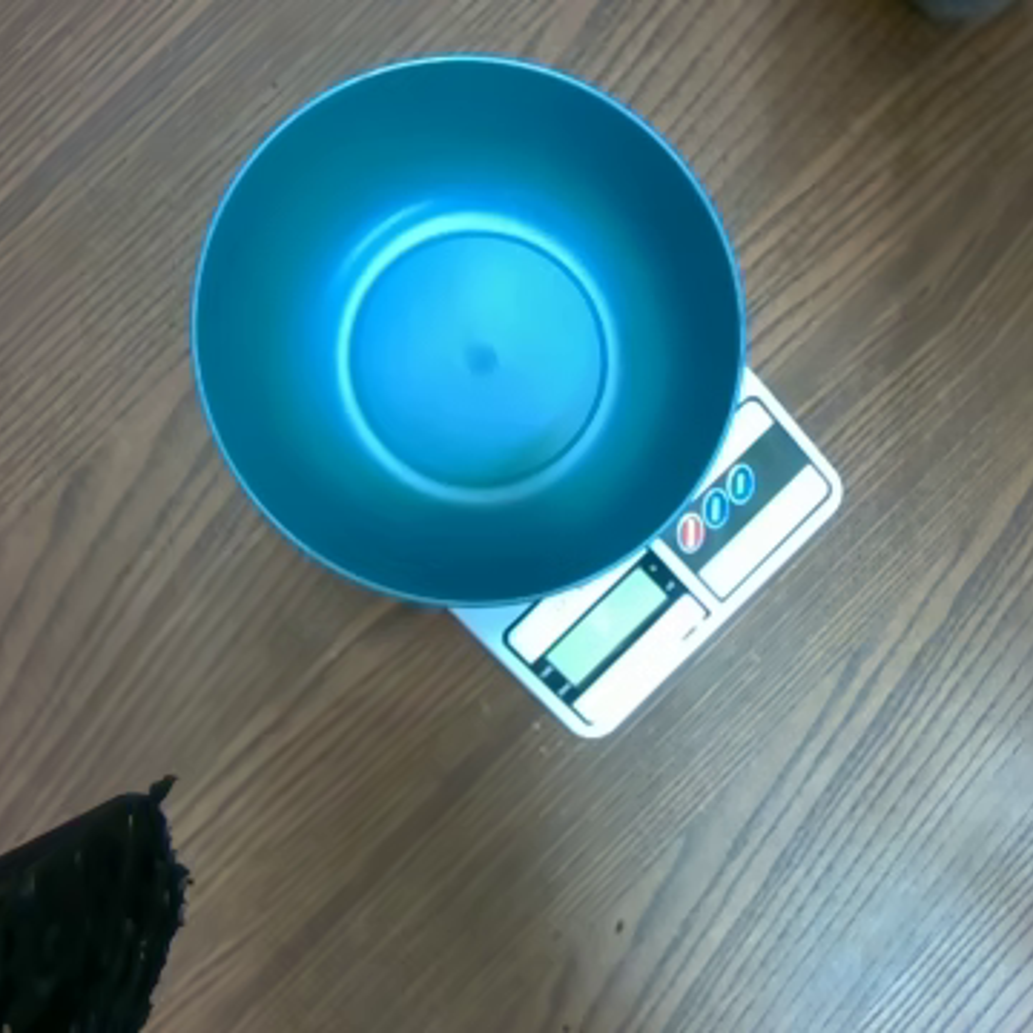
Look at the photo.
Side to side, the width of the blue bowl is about 16.7 centimeters.
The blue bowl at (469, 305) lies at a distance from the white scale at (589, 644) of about 14.0 centimeters.
